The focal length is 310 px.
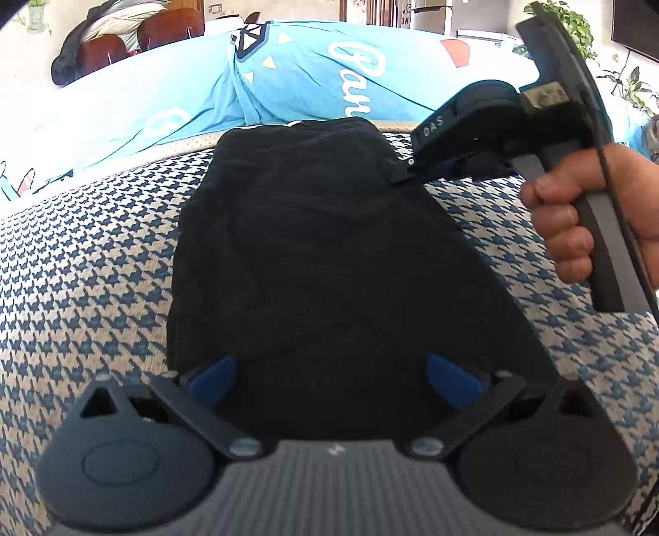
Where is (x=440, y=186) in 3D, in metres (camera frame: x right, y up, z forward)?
(0.103, 0.097, 0.282)

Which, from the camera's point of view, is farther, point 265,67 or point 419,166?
point 265,67

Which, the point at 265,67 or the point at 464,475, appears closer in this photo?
the point at 464,475

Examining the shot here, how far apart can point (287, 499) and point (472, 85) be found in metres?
0.189

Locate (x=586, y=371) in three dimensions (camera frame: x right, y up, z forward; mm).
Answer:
(155, -54, 137)

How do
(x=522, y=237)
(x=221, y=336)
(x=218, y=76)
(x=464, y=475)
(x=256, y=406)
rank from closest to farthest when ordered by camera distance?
(x=464, y=475) → (x=256, y=406) → (x=221, y=336) → (x=522, y=237) → (x=218, y=76)

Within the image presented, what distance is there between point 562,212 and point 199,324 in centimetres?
20.8

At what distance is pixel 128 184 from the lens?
0.986ft

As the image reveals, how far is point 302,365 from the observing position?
13.7 centimetres

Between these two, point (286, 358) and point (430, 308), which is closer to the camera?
point (286, 358)

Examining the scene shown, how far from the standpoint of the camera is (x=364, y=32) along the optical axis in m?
0.338

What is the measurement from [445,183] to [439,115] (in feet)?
0.465

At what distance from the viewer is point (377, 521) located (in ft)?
0.131

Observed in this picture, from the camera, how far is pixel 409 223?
0.210m

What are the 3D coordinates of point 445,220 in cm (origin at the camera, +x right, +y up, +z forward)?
(8.1, 4.7, 21.5)

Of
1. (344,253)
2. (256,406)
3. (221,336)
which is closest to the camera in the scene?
(256,406)

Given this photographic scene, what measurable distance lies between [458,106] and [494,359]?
0.448ft

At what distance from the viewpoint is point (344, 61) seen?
1.158 ft

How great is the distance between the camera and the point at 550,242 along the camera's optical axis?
0.481 feet

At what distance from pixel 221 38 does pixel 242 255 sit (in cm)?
37.4

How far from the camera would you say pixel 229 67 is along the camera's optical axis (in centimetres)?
32.9

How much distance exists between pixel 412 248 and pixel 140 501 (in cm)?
18.9

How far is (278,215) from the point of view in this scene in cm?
20.8
